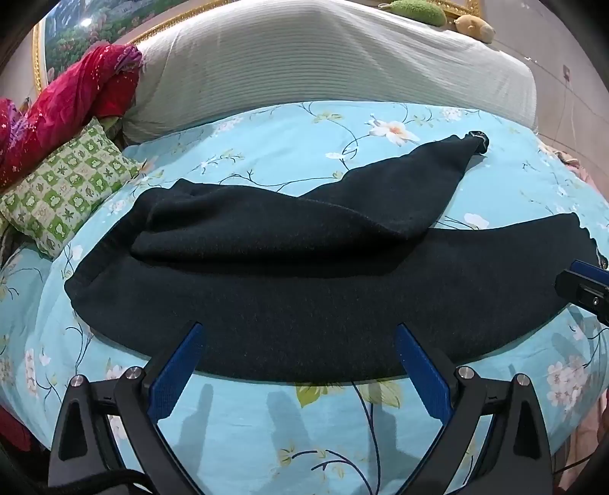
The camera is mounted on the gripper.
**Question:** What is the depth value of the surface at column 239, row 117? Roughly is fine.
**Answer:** I'd estimate 49 cm.

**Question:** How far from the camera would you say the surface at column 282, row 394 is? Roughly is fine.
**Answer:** Maybe 13 cm.

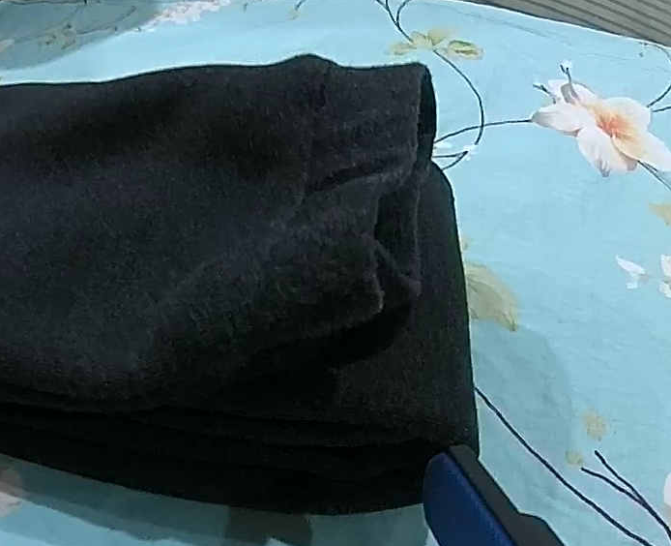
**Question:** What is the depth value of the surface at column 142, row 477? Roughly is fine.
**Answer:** I'd estimate 14 cm.

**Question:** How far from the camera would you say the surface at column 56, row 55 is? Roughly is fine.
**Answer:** Maybe 47 cm.

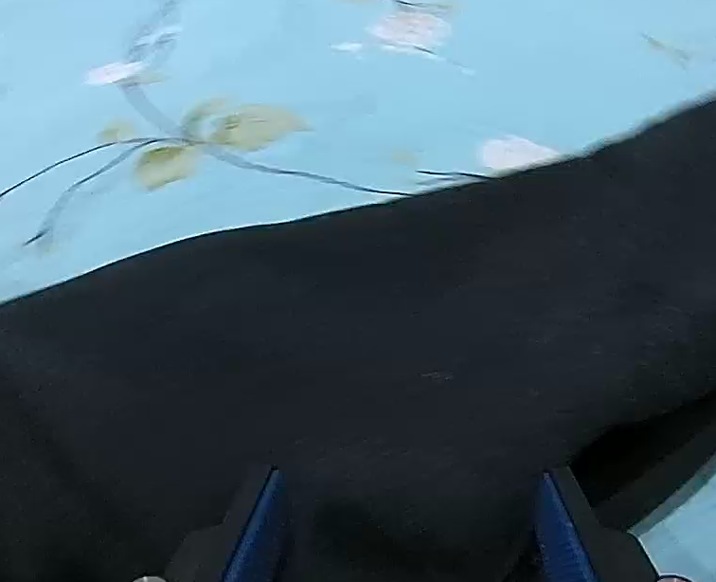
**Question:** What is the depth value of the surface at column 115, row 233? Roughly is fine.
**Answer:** I'd estimate 23 cm.

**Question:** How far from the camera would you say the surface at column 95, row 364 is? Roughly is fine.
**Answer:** Maybe 15 cm.

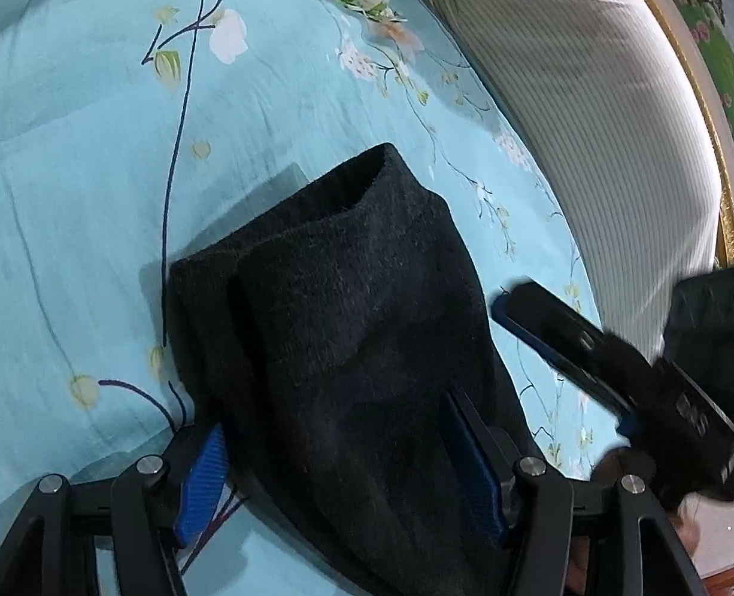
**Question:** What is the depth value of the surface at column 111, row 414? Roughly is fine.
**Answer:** I'd estimate 7 cm.

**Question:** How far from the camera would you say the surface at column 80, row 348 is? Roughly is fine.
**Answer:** Maybe 7 cm.

